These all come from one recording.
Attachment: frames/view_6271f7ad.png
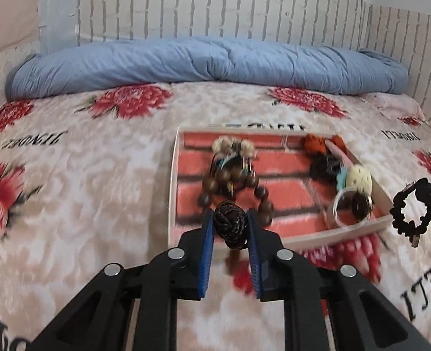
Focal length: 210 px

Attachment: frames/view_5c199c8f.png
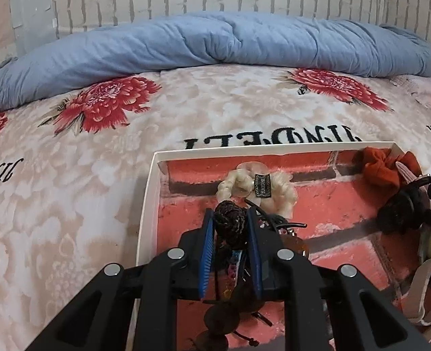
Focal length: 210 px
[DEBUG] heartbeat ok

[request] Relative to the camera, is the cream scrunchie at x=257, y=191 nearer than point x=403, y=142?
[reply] Yes
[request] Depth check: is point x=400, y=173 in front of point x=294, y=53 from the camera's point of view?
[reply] Yes
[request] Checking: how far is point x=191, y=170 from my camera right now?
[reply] About 21.7 centimetres
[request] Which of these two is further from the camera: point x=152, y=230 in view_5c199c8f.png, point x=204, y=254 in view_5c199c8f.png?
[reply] Point x=152, y=230 in view_5c199c8f.png
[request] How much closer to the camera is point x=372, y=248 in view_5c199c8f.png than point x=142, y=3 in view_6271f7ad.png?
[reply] 60.7 centimetres
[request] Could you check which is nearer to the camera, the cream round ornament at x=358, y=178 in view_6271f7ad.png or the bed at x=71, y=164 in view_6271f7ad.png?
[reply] The cream round ornament
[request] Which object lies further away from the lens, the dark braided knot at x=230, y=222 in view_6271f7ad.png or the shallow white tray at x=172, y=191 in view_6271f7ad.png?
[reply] The shallow white tray
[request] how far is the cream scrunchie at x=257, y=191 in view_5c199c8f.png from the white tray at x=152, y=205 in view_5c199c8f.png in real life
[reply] About 9.4 centimetres
